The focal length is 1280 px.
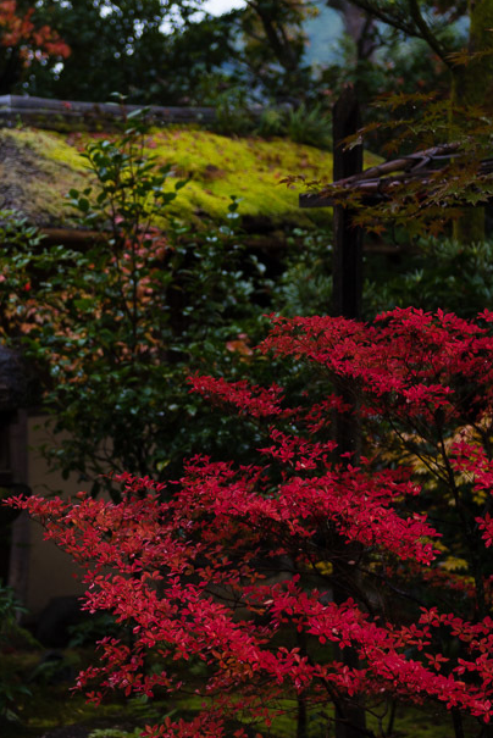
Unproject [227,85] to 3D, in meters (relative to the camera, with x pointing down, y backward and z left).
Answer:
(-3.13, -13.91, 0.20)

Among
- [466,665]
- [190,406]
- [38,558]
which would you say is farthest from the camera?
[38,558]

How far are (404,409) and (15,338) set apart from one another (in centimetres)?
392

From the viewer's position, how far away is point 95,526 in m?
4.62

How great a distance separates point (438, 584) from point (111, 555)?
220 centimetres

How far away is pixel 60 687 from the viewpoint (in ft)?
26.7

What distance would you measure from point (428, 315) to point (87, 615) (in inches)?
183

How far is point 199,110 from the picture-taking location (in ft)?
36.4

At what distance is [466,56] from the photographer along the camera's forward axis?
17.0 ft

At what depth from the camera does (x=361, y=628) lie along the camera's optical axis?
13.3 ft

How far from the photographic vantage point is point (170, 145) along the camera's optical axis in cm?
1012

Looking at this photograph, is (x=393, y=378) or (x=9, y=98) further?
(x=9, y=98)

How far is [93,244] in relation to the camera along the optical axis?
314 inches

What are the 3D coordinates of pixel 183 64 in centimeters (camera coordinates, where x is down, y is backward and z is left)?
(-378, -1555, 77)

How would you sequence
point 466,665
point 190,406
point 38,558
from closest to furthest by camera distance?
point 466,665 < point 190,406 < point 38,558

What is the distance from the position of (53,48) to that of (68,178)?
5.87 metres

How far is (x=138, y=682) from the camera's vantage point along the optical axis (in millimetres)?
4447

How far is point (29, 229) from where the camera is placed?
7.82 m

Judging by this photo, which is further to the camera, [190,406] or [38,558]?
[38,558]

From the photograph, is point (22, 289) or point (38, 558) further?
point (38, 558)

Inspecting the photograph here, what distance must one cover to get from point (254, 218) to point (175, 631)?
6.18 metres

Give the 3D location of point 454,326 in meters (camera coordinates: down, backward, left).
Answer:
(-0.16, -4.76, -0.76)

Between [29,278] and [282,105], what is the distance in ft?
20.5
